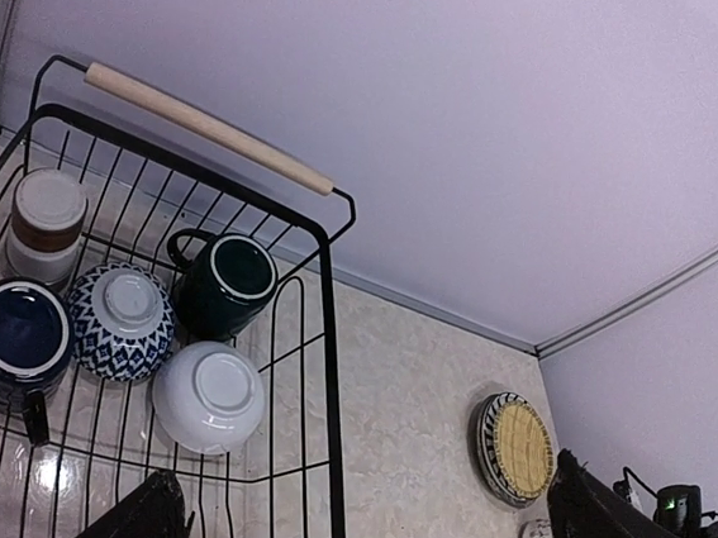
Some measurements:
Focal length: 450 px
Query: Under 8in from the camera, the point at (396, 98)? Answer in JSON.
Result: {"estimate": false}
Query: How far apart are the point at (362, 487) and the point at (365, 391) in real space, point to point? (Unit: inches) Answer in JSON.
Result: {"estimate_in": 5.3}
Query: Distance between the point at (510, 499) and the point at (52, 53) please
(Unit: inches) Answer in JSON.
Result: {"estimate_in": 34.3}
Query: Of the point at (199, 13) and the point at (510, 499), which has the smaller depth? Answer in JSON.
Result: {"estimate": "point at (199, 13)"}
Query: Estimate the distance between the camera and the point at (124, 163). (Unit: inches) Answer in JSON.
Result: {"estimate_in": 18.8}
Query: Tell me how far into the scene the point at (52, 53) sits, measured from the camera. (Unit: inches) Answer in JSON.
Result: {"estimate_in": 13.6}
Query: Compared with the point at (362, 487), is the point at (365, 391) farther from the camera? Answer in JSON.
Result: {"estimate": true}
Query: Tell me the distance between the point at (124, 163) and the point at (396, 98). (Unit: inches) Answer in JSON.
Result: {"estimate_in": 12.9}
